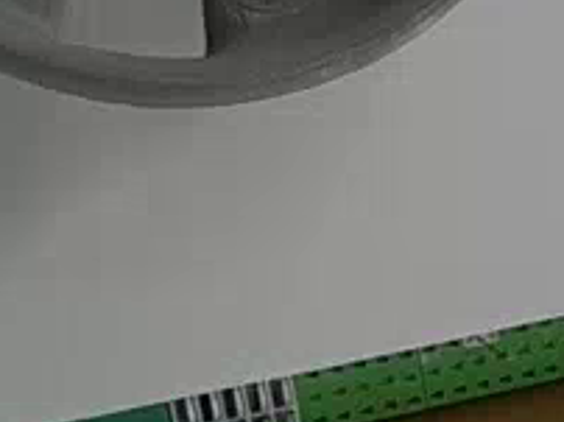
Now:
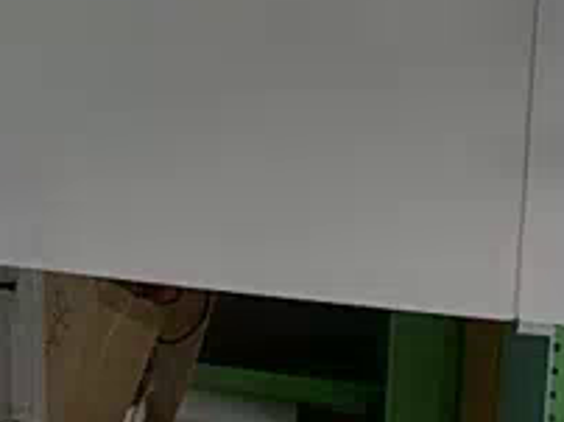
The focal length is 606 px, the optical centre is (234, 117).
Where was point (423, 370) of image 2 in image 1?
out of view
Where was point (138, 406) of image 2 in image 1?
out of view
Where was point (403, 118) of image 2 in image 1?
out of view
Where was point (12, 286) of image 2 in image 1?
out of view
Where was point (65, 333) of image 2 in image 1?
out of view
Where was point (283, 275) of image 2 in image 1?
out of view
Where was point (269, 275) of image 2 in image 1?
out of view
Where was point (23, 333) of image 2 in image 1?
out of view
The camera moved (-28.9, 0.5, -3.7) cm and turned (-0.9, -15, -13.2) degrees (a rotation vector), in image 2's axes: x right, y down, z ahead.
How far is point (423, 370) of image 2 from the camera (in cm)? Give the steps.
In image 1: out of view, so can't triangulate
Estimated depth ≈ 52.0 cm
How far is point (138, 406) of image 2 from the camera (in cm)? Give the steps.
In image 1: out of view, so can't triangulate
Estimated depth ≈ 93.2 cm
